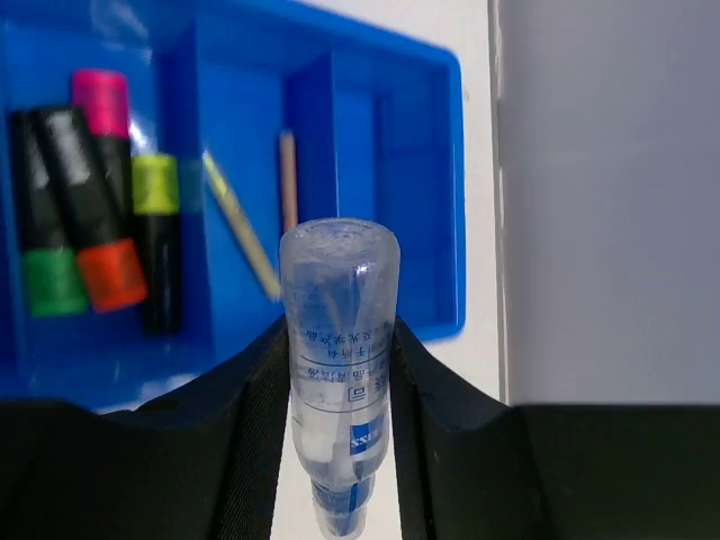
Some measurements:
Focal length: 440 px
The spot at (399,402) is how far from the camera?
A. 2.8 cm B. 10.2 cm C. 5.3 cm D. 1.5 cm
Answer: B.
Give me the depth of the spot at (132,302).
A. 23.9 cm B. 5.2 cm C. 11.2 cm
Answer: A.
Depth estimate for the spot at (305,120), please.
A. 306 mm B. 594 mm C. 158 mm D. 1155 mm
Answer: A.
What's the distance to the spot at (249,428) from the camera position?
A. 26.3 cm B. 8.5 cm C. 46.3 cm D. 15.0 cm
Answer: B.
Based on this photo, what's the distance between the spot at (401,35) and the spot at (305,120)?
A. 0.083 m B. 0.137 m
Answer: A.
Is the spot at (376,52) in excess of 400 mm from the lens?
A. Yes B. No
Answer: B.
